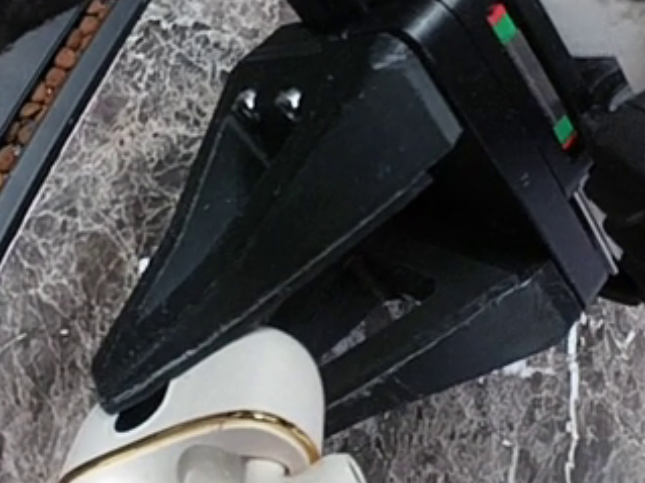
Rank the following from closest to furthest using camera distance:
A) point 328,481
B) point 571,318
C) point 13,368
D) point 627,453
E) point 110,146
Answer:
point 328,481, point 571,318, point 13,368, point 110,146, point 627,453

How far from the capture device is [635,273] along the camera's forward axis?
0.088 metres

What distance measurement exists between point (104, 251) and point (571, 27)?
0.159 m

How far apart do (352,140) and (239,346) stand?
3.9 cm

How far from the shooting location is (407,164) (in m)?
0.107

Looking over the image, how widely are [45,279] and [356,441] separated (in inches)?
4.66

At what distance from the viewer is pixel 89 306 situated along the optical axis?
20.9cm

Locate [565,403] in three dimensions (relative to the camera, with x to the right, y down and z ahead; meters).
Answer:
(0.104, 0.071, 0.282)

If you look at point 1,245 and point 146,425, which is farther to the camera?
point 1,245

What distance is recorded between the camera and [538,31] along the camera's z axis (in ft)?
0.367

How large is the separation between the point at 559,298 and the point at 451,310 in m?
0.022

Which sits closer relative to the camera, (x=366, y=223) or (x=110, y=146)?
(x=366, y=223)

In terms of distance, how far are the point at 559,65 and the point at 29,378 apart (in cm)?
17.1

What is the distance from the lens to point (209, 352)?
0.114m

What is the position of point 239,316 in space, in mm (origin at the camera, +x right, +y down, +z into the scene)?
(-13, 12, 113)

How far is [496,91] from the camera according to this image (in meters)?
0.110

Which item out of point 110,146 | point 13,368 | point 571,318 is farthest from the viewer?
point 110,146

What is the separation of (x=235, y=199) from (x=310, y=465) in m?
0.058

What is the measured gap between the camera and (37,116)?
21.8 centimetres

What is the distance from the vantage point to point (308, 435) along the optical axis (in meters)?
0.103

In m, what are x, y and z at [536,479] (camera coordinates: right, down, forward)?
(0.088, 0.100, 0.267)

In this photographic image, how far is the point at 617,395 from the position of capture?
11.66 inches

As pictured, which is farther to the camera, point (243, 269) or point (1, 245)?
point (1, 245)
